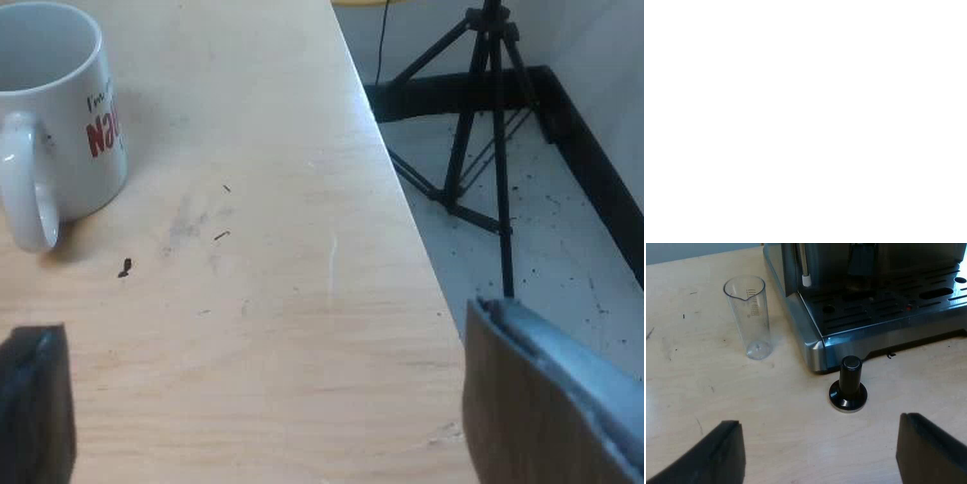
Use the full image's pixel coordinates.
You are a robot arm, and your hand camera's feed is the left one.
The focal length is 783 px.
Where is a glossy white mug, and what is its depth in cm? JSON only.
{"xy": [38, 117], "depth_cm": 38.9}
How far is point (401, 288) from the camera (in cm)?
40.9
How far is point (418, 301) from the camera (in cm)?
40.3
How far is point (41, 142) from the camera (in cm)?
39.6
